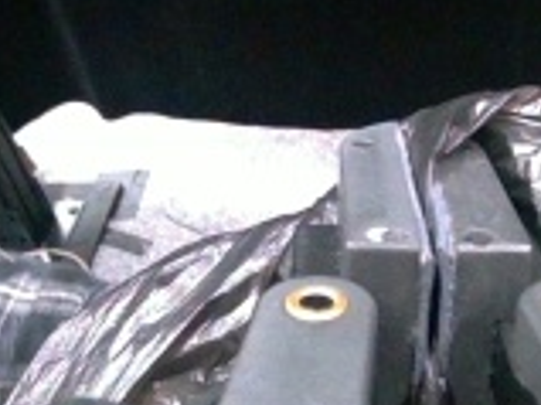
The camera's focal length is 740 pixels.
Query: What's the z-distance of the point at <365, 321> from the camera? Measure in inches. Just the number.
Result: 2.7
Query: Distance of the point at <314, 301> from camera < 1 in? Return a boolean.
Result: false
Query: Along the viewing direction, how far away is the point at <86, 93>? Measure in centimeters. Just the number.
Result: 139.2
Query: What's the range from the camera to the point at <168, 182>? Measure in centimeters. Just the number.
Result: 153.2
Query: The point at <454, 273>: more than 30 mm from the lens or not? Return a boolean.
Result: true
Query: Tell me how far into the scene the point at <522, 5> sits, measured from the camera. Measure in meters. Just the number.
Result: 1.089
